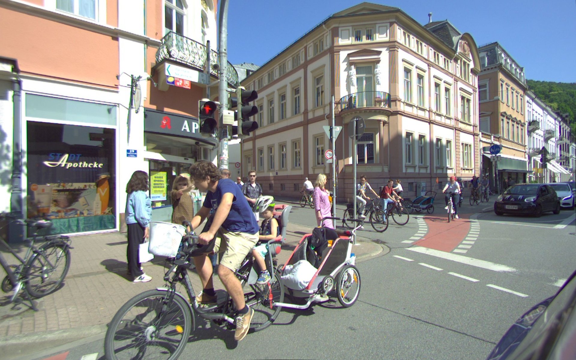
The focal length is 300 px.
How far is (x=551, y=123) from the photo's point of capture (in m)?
57.8

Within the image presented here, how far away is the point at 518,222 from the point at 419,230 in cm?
445

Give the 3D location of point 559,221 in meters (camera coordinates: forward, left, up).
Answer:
(10.96, -10.12, -1.58)

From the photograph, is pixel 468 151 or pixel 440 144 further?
pixel 468 151

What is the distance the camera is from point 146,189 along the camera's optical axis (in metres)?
4.90

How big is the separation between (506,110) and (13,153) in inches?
1749

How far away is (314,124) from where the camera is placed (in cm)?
2196

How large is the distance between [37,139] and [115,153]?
1.91m

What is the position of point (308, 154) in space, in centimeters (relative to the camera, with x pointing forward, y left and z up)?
(2257, -184, 161)

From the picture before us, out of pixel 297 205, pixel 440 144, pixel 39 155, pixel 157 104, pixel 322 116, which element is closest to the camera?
pixel 297 205

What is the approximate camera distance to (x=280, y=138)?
2616 centimetres

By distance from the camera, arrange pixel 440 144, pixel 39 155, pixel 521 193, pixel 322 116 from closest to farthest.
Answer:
pixel 39 155 → pixel 521 193 → pixel 322 116 → pixel 440 144

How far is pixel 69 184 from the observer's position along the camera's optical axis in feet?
27.8

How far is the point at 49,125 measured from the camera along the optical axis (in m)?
8.25

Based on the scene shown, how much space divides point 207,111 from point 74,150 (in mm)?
5965

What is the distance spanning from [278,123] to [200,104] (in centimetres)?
2169

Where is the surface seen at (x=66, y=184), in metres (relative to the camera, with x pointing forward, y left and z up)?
(8.42, 6.15, -0.20)

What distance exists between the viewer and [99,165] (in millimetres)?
8304

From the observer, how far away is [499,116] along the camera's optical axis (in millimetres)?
35029

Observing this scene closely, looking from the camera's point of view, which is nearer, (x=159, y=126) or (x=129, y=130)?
(x=129, y=130)

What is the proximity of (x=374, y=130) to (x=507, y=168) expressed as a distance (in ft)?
73.6

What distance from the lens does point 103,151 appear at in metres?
9.12

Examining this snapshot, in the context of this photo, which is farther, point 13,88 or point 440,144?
point 440,144
